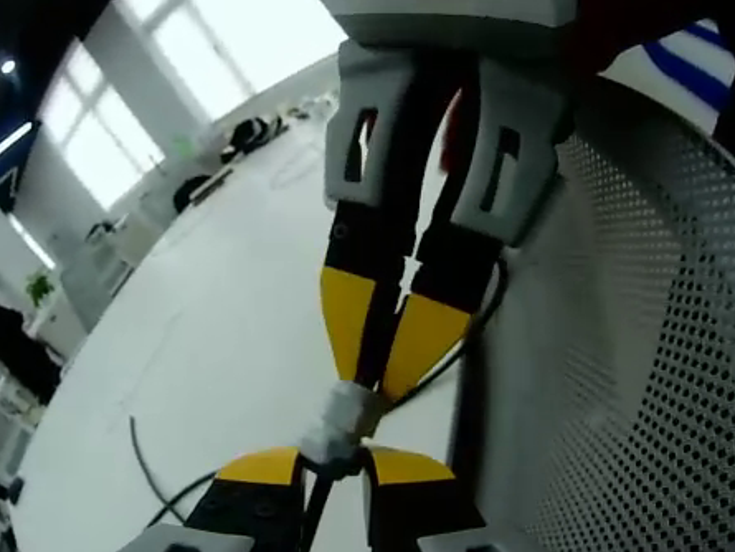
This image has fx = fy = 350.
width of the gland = 0.015 m.
